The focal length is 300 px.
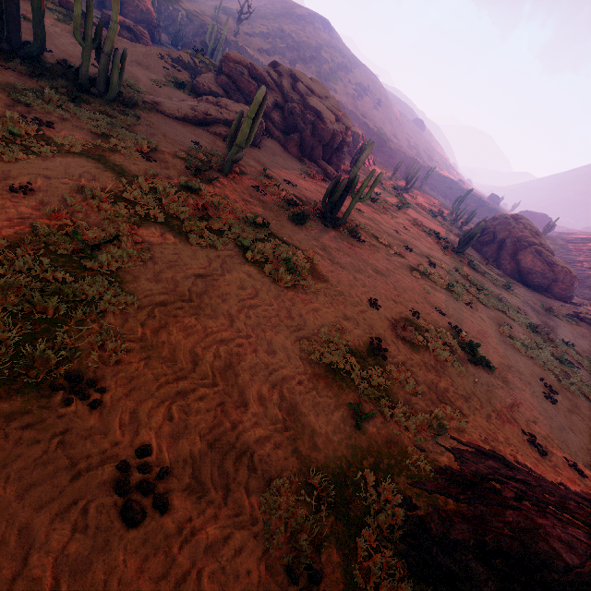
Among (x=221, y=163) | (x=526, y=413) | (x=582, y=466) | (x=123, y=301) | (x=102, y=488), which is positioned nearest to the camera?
(x=102, y=488)

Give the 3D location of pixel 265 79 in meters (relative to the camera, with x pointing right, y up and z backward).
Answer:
(-2.24, 16.08, -22.03)

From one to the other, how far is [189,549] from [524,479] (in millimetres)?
5850

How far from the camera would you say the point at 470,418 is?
7.50 m

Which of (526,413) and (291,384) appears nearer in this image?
(291,384)

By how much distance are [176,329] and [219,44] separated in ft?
154

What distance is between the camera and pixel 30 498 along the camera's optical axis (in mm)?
2977

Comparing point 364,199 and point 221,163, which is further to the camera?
point 364,199

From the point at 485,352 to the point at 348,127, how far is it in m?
22.7

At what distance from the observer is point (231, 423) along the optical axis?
455 centimetres

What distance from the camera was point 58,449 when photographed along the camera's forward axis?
3357 mm

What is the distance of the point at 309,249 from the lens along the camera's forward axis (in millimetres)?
10984

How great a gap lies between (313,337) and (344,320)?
5.41ft

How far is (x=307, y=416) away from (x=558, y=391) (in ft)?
41.9

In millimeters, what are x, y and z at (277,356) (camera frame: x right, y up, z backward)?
(-369, -1259, -6059)

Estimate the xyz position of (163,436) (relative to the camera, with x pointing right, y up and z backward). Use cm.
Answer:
(-177, -190, -398)

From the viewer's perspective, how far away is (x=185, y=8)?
48594 millimetres

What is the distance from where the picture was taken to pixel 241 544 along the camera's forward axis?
11.5 feet

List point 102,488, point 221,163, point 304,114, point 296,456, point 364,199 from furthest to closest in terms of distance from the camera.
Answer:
point 304,114 > point 364,199 > point 221,163 > point 296,456 > point 102,488

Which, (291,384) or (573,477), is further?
(573,477)

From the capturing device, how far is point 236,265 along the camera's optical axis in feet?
25.9

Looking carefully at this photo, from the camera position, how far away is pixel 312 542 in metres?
3.84

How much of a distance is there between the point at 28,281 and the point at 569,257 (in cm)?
6989
